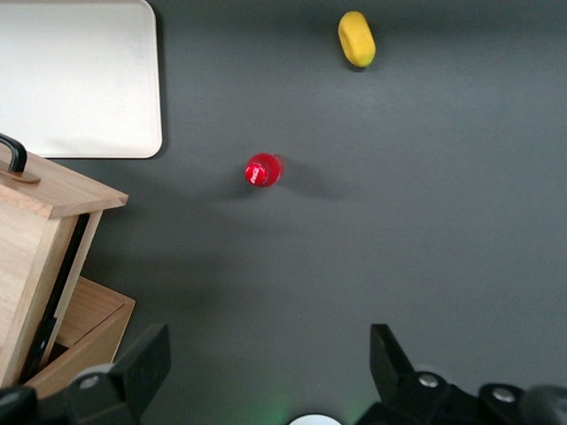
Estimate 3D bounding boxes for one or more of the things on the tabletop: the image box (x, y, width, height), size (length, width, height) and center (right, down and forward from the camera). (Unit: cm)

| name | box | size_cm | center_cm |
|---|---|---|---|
| red bottle | [245, 153, 39, 35] | [4.7, 4.0, 18.3] | [-2.4, -7.0, 53.1] |

